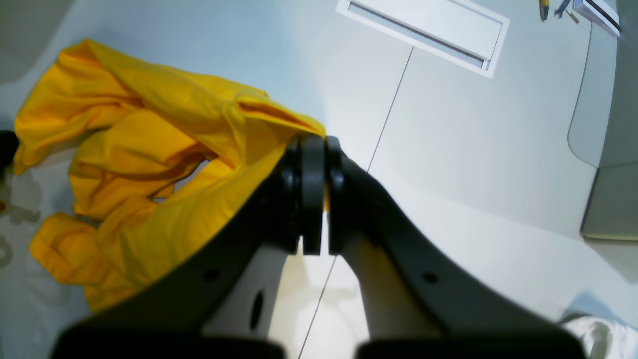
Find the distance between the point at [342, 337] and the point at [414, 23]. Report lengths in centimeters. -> 41.8 centimeters
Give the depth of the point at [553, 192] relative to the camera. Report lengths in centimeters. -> 37.5 centimeters
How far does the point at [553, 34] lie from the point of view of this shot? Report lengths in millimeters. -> 392 millimeters
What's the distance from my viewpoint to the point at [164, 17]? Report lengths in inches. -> 13.1 inches
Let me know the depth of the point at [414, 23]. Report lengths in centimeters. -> 37.1 centimeters
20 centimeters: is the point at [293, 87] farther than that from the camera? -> yes
